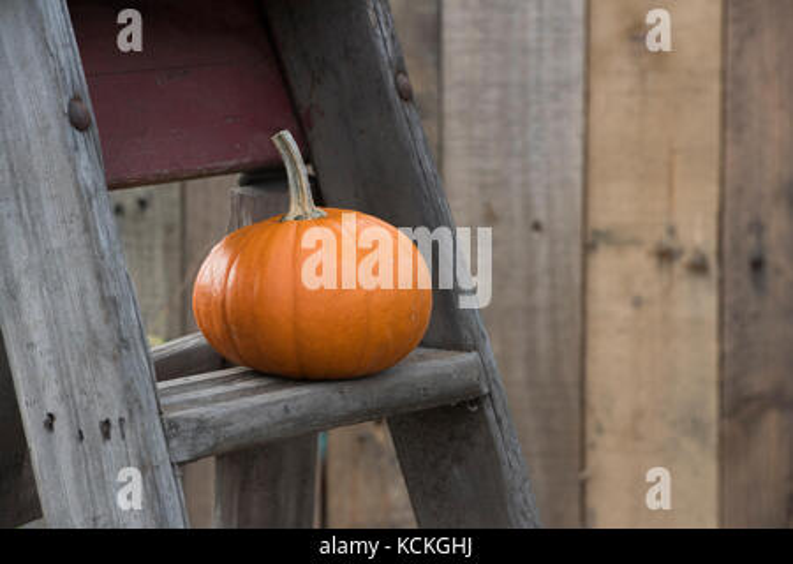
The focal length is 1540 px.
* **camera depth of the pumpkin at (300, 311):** 1.3 m
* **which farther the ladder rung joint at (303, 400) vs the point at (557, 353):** the point at (557, 353)
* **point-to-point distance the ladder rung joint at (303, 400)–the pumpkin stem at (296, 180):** 0.2 m
